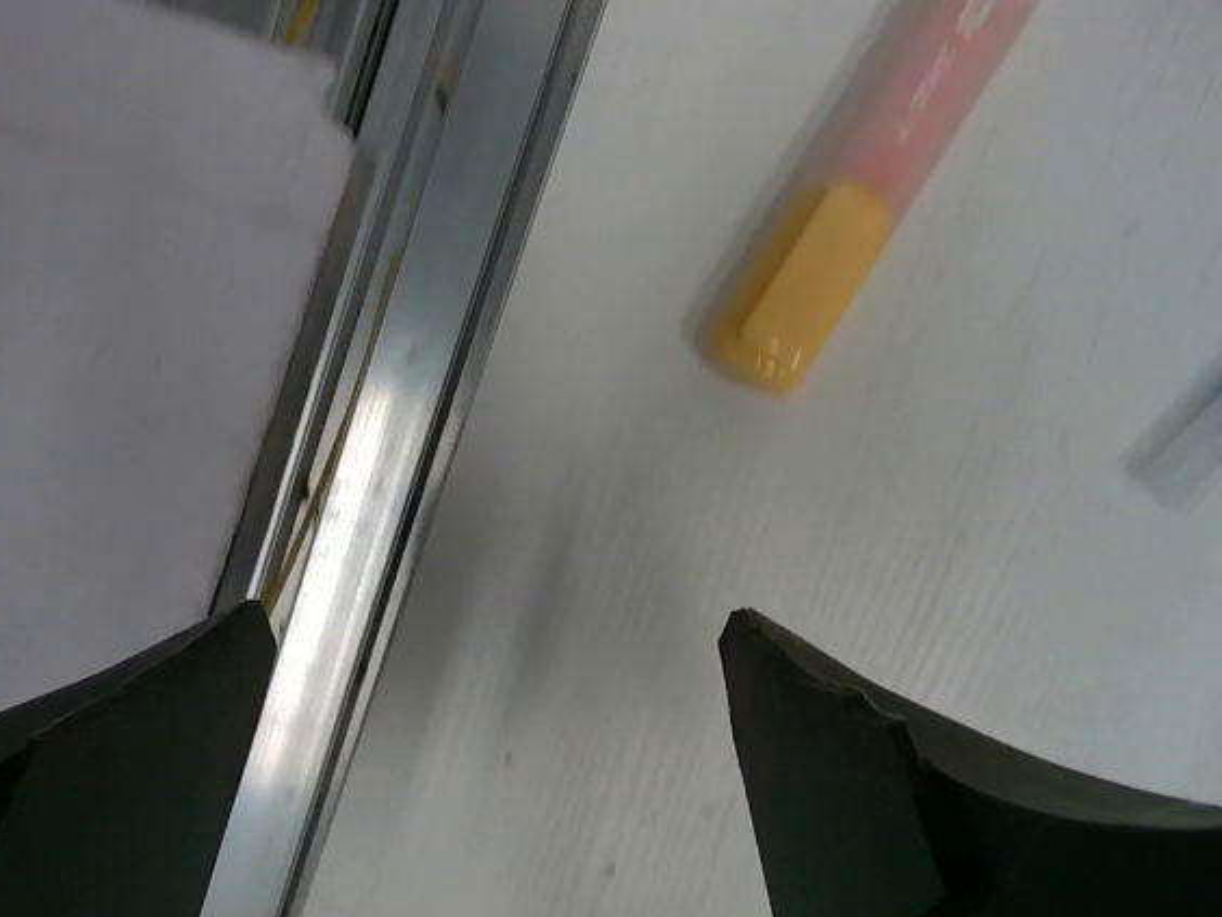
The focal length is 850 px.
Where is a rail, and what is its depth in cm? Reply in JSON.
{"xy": [399, 499], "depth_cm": 20.4}
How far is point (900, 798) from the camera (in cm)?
8.2
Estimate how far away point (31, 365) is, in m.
0.195
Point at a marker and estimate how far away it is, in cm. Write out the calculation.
Position in the image: (822, 293)
Opposite edges: (825, 149), (911, 203)
Apparent size = √((911 − 825)² + (203 − 149)²) = 102 px
Actual size ≈ 2.3 cm
Distance from the camera = focal length × actual size / apparent size = 850 × 2.3 / 102 = 19.2 cm
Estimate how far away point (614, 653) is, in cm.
20.4
